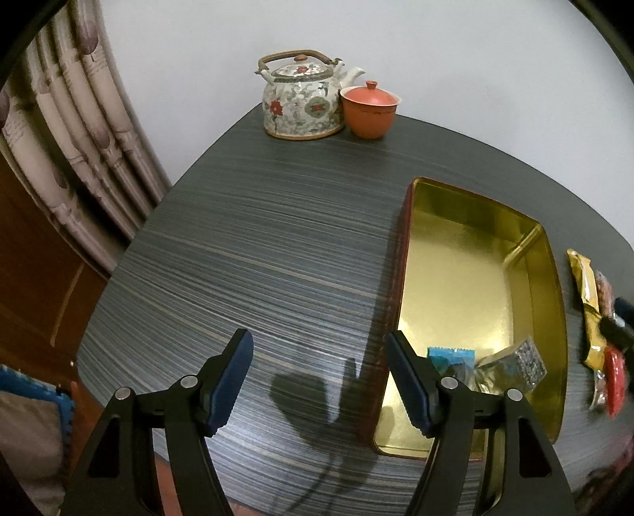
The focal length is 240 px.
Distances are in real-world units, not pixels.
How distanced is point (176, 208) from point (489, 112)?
0.555 metres

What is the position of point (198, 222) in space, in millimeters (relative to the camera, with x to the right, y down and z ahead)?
(-140, -54, 258)

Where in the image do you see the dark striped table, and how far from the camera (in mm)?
(257, 258), 232 mm

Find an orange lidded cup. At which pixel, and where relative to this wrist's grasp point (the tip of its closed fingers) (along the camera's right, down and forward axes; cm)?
[368,111], offset (7.1, -25.2, 15.3)

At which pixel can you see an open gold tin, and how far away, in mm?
(455, 278), 213 mm

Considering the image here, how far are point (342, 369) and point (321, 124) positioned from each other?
1.063 ft

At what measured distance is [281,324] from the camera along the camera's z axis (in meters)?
0.198

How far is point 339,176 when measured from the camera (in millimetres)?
292

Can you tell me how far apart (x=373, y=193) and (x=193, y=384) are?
0.872 feet

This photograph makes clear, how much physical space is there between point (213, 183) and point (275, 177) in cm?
8.5

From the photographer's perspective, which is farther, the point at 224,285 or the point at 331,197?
the point at 331,197

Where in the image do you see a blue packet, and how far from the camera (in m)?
(452, 355), 0.170 m

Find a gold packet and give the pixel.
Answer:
[586,294]

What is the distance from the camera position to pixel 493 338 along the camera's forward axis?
0.181 metres

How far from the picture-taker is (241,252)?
0.235 metres

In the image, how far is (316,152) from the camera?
0.320 meters

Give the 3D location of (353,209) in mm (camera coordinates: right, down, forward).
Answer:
(39, -64, 261)

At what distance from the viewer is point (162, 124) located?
1.814 ft

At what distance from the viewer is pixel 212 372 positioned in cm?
7.8

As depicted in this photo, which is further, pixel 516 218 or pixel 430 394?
pixel 516 218

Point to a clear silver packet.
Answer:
[515,362]

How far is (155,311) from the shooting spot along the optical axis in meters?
0.202
